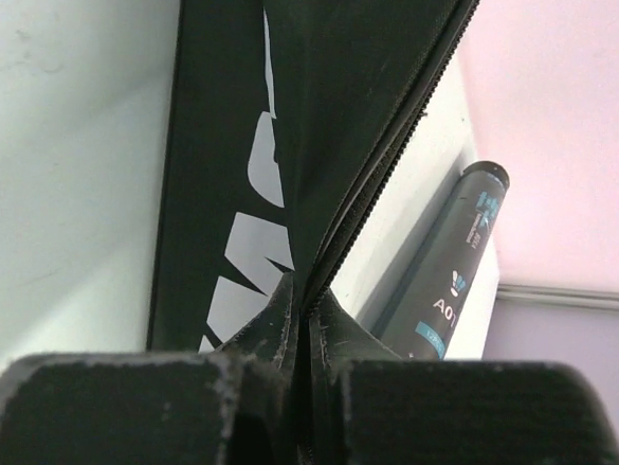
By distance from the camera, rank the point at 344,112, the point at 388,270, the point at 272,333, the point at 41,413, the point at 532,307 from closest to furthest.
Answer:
1. the point at 41,413
2. the point at 272,333
3. the point at 344,112
4. the point at 388,270
5. the point at 532,307

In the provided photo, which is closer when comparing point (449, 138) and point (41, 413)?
point (41, 413)

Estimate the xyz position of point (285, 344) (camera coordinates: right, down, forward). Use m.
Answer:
(-0.005, 0.023, 0.085)

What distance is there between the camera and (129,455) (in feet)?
0.098

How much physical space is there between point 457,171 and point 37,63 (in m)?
0.556

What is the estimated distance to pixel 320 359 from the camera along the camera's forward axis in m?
0.076

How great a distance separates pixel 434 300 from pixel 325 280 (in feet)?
0.989

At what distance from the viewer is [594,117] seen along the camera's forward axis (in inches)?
23.47

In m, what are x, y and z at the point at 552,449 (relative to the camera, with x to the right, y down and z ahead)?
(0.018, 0.016, 0.030)

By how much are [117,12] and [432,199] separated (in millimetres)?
417

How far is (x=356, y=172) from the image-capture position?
0.105 metres

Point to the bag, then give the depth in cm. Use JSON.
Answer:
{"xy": [218, 191], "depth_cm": 19.9}

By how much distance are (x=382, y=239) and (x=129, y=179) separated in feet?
0.885

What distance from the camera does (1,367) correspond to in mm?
152

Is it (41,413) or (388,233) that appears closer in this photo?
(41,413)

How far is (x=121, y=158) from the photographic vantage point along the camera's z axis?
189 millimetres

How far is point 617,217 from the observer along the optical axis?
0.680 metres

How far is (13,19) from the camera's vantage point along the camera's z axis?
15.4cm
